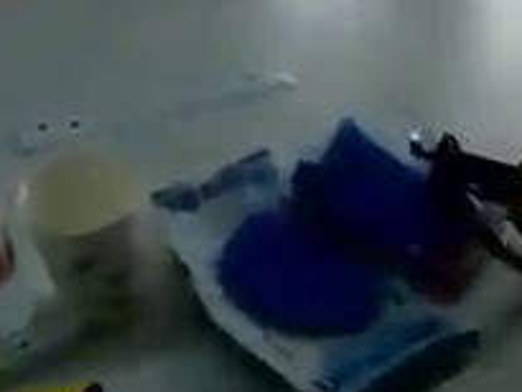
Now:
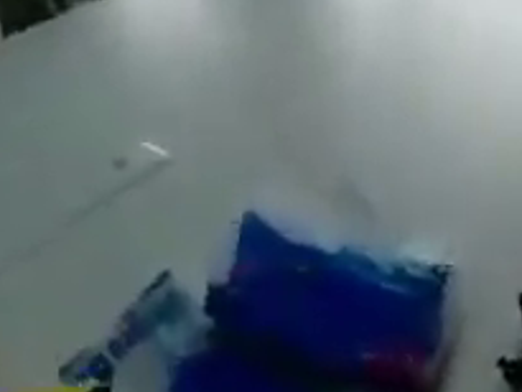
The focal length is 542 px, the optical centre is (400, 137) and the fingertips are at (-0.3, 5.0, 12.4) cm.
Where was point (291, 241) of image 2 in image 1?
[379, 146]
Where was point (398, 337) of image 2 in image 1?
[438, 243]
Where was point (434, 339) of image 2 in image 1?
[461, 251]
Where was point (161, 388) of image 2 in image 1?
[230, 228]
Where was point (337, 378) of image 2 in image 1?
[383, 259]
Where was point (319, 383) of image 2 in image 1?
[366, 259]
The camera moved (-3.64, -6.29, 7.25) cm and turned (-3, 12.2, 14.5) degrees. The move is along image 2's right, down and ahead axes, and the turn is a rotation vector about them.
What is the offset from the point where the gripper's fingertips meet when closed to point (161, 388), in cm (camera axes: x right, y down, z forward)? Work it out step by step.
In image 1: (230, 228)
Lens distortion: too large to triangulate
Estimated depth ~ 26.7 cm
Right of the camera ~ -13.8 cm
Down from the camera ~ 14.5 cm
Offset = (right, down, depth) - fingertips = (-13.8, 14.5, 26.7) - (-0.3, 5.0, 12.4) = (-13.5, 9.5, 14.3) cm
Would the fingertips close on that exact spot? no
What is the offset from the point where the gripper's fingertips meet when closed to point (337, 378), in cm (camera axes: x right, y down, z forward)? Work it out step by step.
In image 1: (383, 259)
Lens distortion: too large to triangulate
Estimated depth ~ 28.3 cm
Right of the camera ~ -3.5 cm
Down from the camera ~ 13.6 cm
Offset = (right, down, depth) - fingertips = (-3.5, 13.6, 28.3) - (-0.3, 5.0, 12.4) = (-3.2, 8.6, 15.9) cm
Would the fingertips close on that exact spot? no
